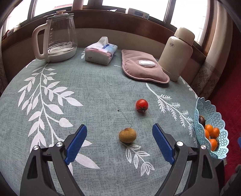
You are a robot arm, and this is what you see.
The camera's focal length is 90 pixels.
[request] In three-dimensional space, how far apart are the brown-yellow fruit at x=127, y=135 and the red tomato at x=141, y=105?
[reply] 7.6cm
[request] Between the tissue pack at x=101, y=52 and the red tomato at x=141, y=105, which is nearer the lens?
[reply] the red tomato
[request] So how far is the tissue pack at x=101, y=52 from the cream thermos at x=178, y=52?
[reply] 29.3cm
